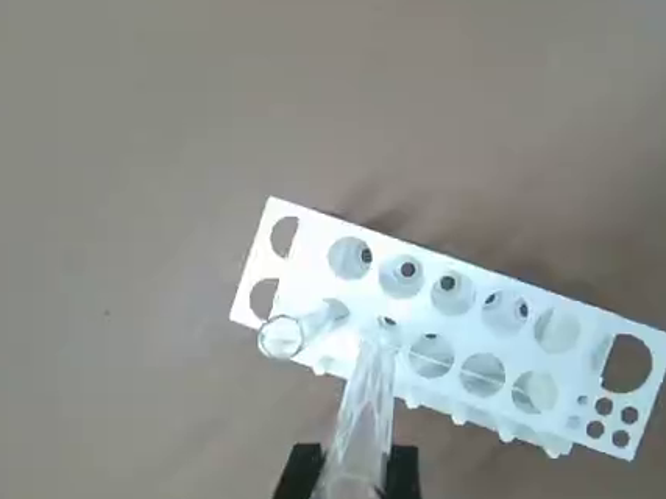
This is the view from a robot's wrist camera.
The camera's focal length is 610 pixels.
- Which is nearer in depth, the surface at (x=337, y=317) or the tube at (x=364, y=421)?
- The tube at (x=364, y=421)
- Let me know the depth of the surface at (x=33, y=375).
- Around 44.4 centimetres
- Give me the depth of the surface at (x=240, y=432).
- Around 42.1 centimetres
